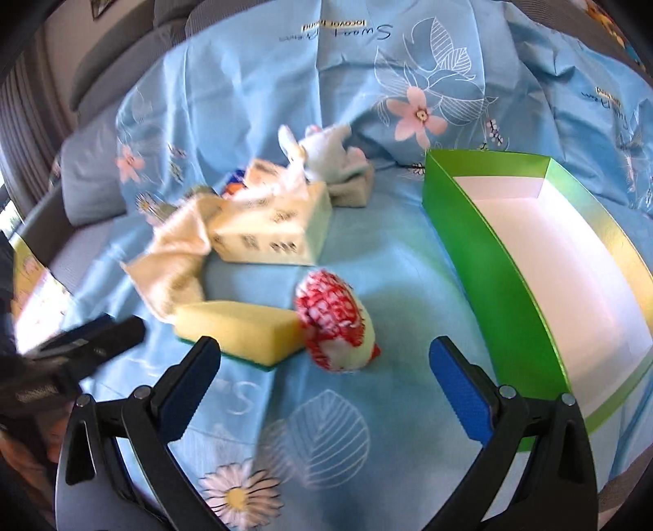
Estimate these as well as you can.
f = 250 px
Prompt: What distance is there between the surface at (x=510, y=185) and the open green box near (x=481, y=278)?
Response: around 16.9 cm

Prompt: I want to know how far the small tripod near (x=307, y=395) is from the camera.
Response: I'd need a view that shows the small tripod, and this one doesn't.

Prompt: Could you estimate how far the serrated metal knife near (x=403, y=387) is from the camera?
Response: This photo doesn't show any serrated metal knife.

